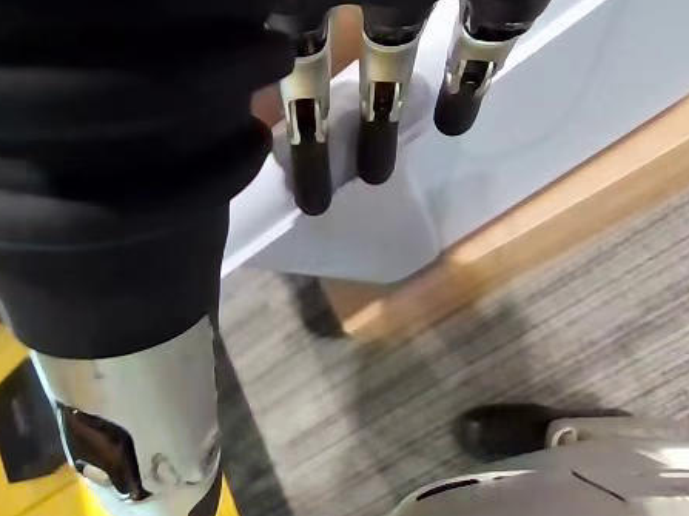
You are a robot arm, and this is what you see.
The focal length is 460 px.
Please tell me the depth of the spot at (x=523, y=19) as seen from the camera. The depth is 93 mm.
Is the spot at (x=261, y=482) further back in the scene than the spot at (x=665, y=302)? yep
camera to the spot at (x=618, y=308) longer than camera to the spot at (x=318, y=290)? nope
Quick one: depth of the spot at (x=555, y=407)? Maybe 553 mm.
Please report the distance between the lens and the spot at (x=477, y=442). Looks like 572 mm.
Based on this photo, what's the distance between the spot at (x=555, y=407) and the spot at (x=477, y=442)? They're about 97 mm apart.
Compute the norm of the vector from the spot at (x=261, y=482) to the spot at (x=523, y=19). Around 678 mm.
